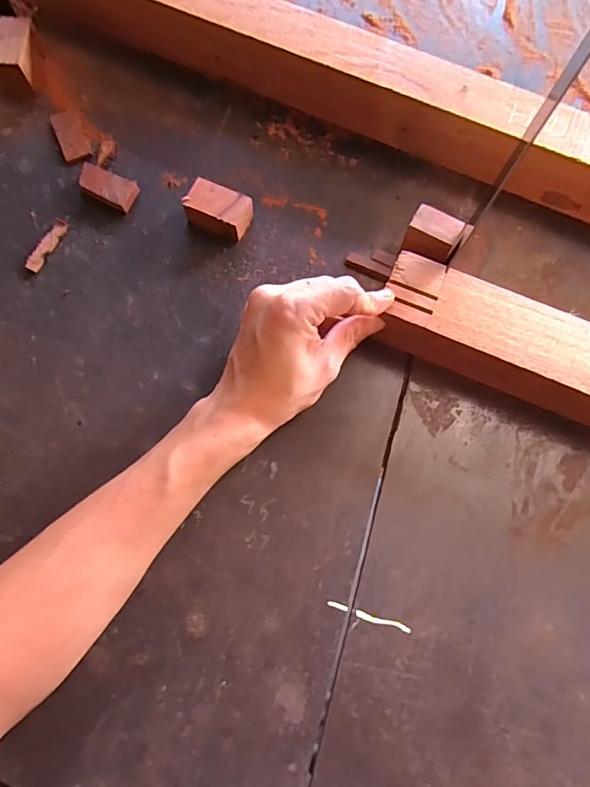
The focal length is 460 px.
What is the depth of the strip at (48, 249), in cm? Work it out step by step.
Opposite edges: (63, 221), (28, 272)
Physical size ≈ 5.2 cm
Size in the image = √((63 − 28)² + (272 − 221)²) = 62 px
Distance = focal length × physical size ÷ size in the image = 460 × 5.2 ÷ 62 = 38.6 cm
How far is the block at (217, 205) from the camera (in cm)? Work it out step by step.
Opposite edges: (182, 198), (250, 225)
Physical size ≈ 6.1 cm
Size in the image = √((250 − 182)² + (225 − 198)²) = 73 px
Distance = focal length × physical size ÷ size in the image = 460 × 6.1 ÷ 73 = 38.4 cm
